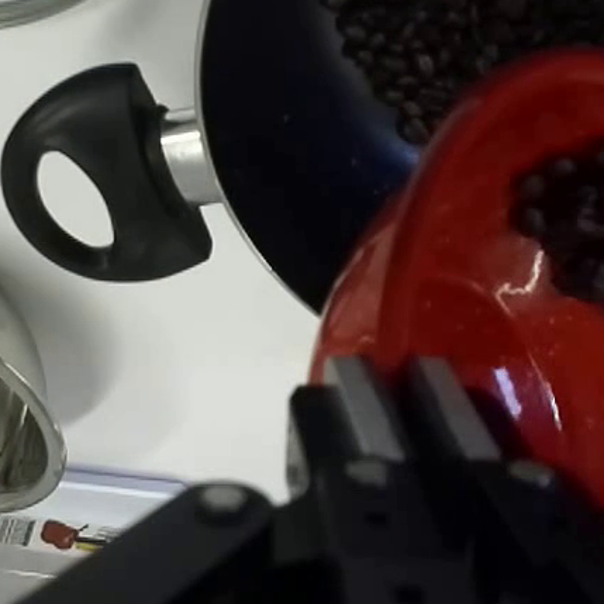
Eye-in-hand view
Which image direction, right or left, takes a centred tool away from the pot handle?
right
Suppose a fan blew on the pot handle from the side that faces the centre of the picture. Which way would it get pushed, right or left?
left
